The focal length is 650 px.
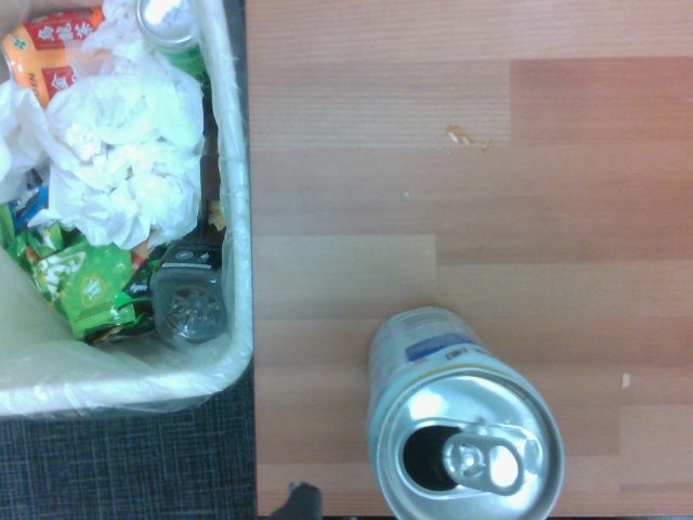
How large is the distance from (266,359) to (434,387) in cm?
15.8

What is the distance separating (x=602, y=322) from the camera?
329 mm

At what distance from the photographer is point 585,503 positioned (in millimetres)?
330

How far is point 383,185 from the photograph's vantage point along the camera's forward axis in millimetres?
332

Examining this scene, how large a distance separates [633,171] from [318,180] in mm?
157

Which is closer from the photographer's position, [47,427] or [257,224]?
[257,224]

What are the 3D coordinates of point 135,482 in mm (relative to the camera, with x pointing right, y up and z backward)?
(-252, -265, -791)

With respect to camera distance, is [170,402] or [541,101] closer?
[541,101]

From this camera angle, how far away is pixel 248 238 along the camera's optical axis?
1.303 ft

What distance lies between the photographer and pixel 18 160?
0.482 meters

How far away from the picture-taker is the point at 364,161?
1.090 ft

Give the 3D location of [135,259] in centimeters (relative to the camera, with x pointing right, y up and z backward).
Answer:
(-16.0, 0.1, -50.0)

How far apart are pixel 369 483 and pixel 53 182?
0.333 m

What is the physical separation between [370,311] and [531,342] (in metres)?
0.082

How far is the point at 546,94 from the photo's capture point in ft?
1.084

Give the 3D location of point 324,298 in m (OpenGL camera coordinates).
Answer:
(-0.011, -0.019, -0.332)

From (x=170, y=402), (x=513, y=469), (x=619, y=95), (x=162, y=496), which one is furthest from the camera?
(x=162, y=496)

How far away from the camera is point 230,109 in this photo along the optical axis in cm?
40.3

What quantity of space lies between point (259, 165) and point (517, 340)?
0.157m

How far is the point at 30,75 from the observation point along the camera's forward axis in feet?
1.647

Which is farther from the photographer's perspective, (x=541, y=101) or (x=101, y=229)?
(x=101, y=229)

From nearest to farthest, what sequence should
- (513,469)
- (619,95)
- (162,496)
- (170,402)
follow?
(513,469) < (619,95) < (170,402) < (162,496)

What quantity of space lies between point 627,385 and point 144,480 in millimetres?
631
